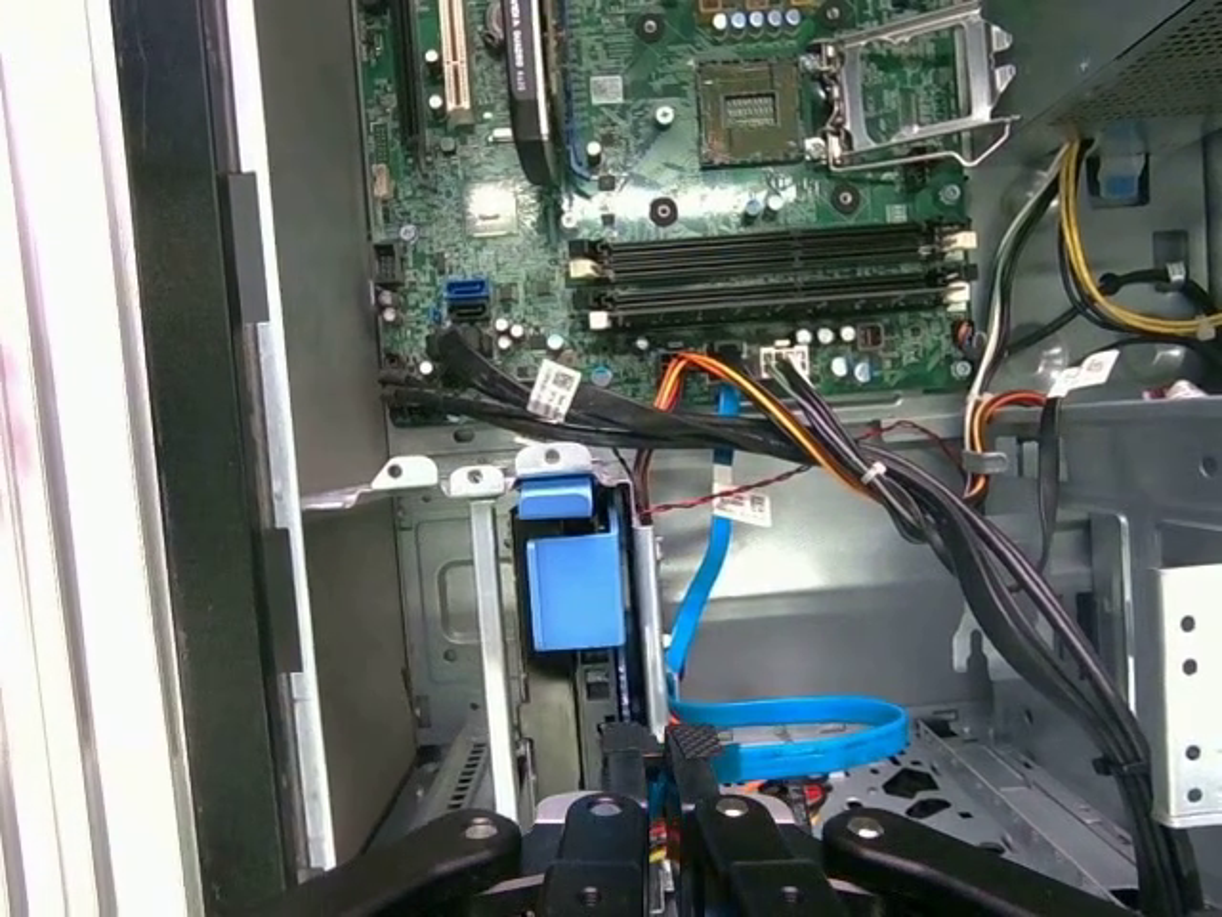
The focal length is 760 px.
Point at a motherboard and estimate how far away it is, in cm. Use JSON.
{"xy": [608, 195], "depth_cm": 31.1}
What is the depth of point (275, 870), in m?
0.161
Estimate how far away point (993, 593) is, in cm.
22.0
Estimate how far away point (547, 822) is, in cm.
11.8
